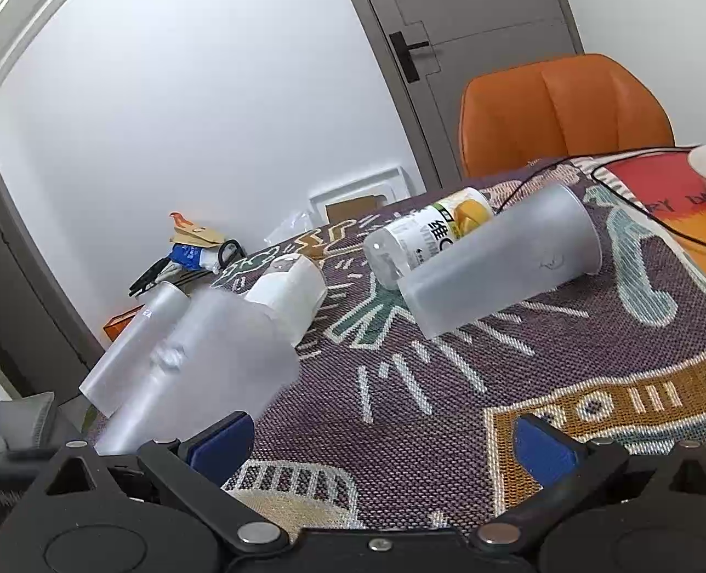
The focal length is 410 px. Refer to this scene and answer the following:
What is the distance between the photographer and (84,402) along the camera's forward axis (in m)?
2.455

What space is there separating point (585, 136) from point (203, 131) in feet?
5.643

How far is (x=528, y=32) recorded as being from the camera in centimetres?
137.6

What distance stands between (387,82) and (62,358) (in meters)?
2.819

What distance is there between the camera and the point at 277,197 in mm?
1978

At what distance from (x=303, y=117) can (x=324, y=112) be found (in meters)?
0.101

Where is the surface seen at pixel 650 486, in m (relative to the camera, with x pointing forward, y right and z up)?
(0.056, 0.057, -0.037)

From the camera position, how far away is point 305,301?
1.326ft

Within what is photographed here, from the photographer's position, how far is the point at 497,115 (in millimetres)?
763

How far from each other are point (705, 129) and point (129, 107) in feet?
8.012

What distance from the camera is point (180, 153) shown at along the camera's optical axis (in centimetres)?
191.5

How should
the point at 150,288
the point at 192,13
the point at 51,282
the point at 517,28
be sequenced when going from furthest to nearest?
1. the point at 51,282
2. the point at 150,288
3. the point at 192,13
4. the point at 517,28

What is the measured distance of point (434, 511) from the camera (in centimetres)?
19.2

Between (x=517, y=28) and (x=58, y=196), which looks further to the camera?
(x=58, y=196)

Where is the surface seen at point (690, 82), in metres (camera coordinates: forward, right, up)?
(0.722, 0.897, 0.592)

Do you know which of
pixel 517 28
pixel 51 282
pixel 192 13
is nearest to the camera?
pixel 517 28

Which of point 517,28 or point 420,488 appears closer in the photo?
point 420,488

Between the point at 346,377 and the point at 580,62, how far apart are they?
34.06 inches

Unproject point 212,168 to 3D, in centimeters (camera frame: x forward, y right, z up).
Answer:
(194.0, -71.7, 60.7)

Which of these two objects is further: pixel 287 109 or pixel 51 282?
pixel 51 282

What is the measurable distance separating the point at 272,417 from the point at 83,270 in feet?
8.894

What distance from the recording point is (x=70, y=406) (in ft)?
8.265

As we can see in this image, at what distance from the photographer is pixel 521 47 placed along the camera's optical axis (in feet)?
4.654
